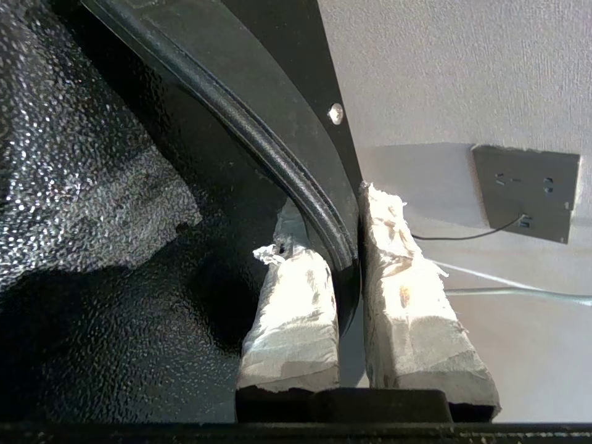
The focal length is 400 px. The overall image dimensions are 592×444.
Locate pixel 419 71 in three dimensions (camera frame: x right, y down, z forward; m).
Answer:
(0.100, -0.121, 0.310)

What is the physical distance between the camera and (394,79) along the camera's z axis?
1.076 feet

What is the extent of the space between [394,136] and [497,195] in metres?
0.13

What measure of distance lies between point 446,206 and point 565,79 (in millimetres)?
217

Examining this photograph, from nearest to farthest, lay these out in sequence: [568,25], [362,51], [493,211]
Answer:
[568,25]
[362,51]
[493,211]

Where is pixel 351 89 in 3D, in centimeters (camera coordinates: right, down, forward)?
(5.2, -12.3, 36.1)

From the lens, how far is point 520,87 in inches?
11.12

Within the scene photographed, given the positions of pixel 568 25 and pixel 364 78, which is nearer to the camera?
pixel 568 25

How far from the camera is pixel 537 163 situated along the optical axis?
0.34 metres

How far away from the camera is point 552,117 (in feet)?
0.97

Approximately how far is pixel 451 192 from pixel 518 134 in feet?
0.40

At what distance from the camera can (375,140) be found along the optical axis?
41.4 cm

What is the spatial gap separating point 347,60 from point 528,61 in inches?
5.43

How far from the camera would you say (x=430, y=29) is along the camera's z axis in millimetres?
272

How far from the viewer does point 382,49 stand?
12.03 inches

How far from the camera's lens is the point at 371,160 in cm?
45.1

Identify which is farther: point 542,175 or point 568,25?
point 542,175

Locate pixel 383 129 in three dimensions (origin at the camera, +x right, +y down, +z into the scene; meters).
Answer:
(0.090, -0.093, 0.394)

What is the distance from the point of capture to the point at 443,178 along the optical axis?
1.386ft

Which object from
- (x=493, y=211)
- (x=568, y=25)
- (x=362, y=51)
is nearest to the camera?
(x=568, y=25)

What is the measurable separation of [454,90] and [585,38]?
0.09 metres

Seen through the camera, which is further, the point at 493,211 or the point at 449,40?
the point at 493,211

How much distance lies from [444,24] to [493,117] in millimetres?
96
